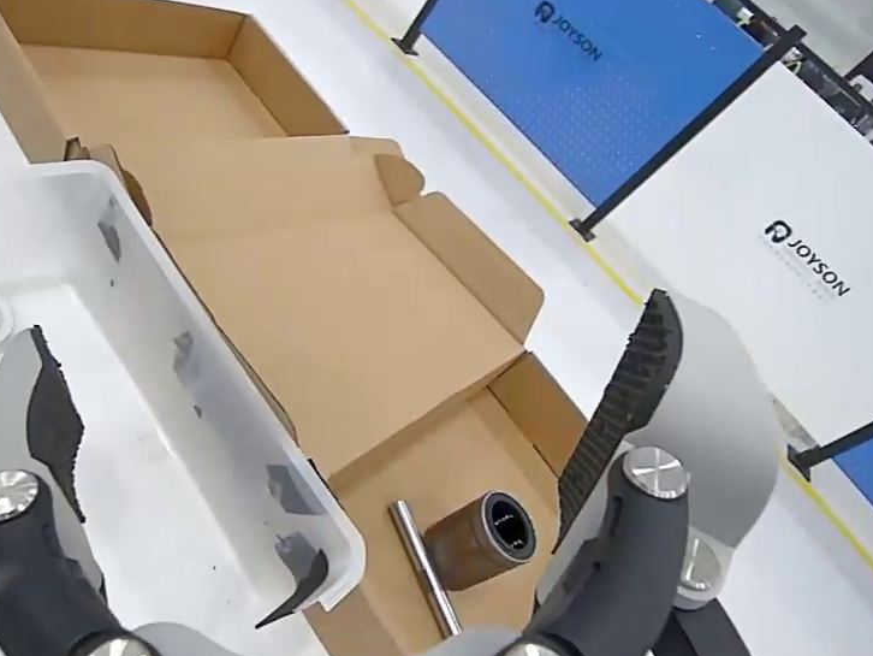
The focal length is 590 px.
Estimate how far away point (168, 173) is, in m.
0.456
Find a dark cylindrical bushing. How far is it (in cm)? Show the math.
Location: (487, 537)
Edges: (432, 560), (529, 517)
Size in the image = √((529 − 432)² + (560 − 517)²) = 106 px
Real size ≈ 7.5 cm
Distance from the camera = focal length × real size / size in the image = 590 × 7.5 / 106 = 41.7 cm
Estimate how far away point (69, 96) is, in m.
0.549
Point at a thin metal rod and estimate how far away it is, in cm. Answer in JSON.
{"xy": [402, 515], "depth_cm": 43.2}
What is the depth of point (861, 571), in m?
2.098
